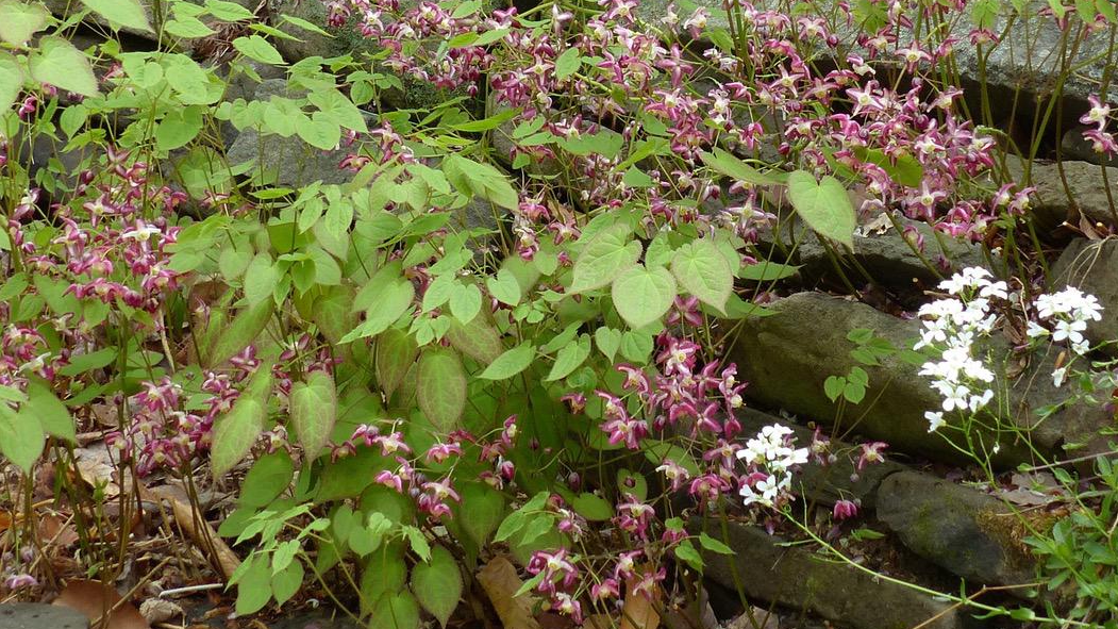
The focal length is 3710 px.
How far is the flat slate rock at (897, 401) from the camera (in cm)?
258.5
